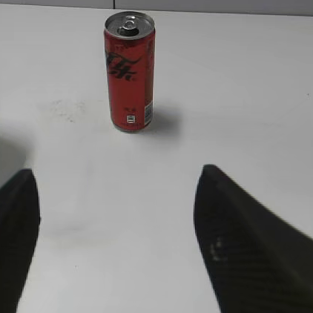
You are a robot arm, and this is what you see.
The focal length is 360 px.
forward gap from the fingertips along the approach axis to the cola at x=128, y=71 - 273 mm.
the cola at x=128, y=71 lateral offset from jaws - Right by 15 mm.
